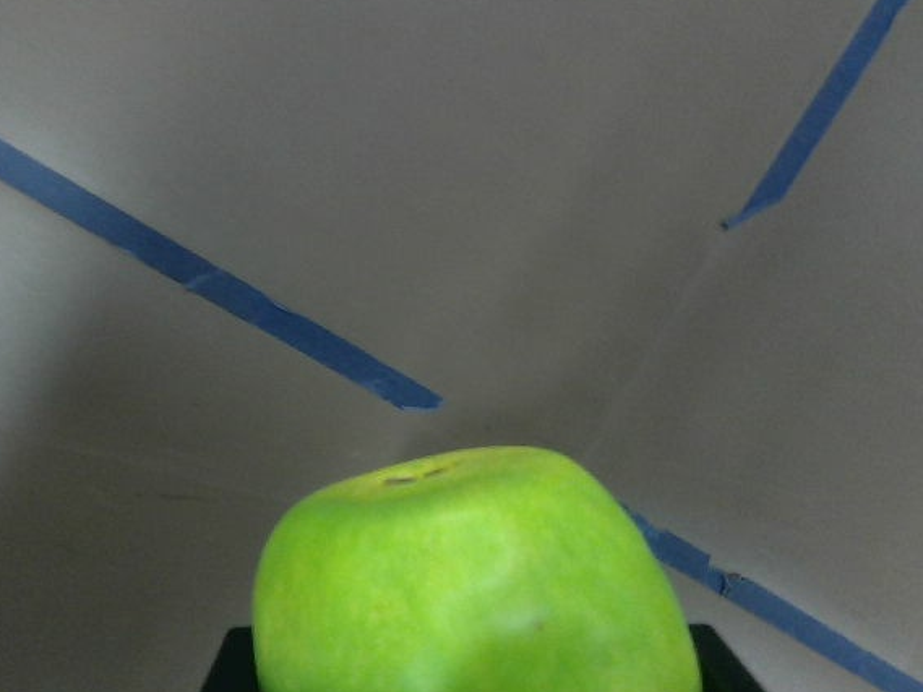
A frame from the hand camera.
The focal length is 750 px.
In this camera frame, is the green apple at (463, 608) above or below where the gripper is pointing, i.e. should it move up or down? Answer in JSON.
Answer: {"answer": "up"}
How far left or right of the fingertips is the green apple at (463, 608)? (in millimetres) No need to be exact. Answer in JSON. Positive means right.
Answer: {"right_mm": -3}
